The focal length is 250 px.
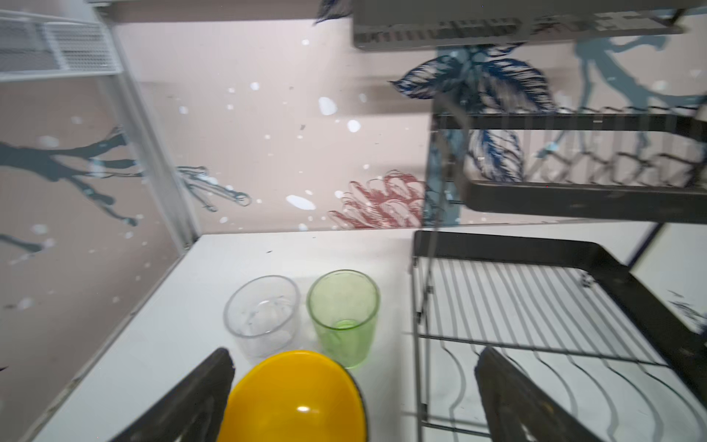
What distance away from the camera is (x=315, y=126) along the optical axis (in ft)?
1.62

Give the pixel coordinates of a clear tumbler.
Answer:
(261, 313)

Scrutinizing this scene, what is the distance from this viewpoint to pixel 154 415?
6.4 cm

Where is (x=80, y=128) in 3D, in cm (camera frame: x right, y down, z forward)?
(-42.1, -12.5, 38.3)

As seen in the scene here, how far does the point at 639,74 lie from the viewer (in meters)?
0.45

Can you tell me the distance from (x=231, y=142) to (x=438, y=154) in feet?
1.40

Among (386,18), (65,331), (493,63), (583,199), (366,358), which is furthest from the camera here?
(493,63)

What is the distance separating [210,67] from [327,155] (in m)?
0.25

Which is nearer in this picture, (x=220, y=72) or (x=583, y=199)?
(x=583, y=199)

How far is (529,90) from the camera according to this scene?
463mm

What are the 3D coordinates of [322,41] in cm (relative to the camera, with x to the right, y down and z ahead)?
(-5.1, -28.0, 42.6)

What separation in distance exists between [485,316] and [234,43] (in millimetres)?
564

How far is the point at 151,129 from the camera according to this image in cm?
47.1

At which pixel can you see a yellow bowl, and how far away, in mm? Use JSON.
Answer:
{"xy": [295, 398], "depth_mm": 215}

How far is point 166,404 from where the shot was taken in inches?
2.64

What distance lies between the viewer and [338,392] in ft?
0.68

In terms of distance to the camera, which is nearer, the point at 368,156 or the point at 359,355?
the point at 359,355

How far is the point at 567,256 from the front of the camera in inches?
15.34

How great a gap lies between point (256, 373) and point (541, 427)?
20.8 cm

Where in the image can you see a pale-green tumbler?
[343, 313]
